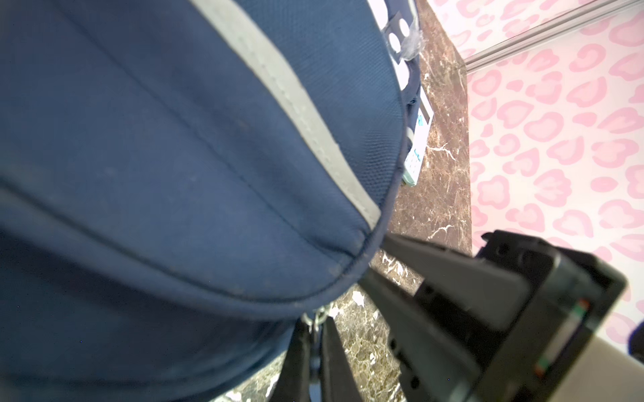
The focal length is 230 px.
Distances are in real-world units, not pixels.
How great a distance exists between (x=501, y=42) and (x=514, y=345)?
0.858 metres

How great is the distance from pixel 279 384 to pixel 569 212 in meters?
0.797

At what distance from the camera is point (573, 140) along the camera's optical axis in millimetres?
550

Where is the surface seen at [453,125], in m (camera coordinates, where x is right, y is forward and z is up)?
(0.354, 0.569, 0.179)

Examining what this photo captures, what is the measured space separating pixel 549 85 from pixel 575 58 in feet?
0.206

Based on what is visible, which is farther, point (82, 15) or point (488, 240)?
point (488, 240)

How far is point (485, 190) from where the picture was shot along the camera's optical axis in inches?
26.35

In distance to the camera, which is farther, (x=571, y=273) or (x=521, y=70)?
(x=521, y=70)

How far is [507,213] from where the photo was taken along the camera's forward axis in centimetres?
62.9

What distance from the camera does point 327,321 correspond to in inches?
3.39

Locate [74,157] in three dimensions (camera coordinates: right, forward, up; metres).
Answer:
(-0.046, 0.043, 0.008)

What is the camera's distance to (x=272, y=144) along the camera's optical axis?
5.9cm

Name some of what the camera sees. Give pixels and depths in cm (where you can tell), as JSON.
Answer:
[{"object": "grey calculator", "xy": [418, 139]}, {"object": "bag", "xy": [173, 156], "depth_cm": 5.0}]

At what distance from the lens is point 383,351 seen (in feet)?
1.024

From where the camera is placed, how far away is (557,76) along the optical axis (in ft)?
1.897

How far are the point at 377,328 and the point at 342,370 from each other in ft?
0.913

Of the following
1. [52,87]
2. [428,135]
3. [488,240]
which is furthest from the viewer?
[428,135]

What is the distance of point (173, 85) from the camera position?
0.050 metres
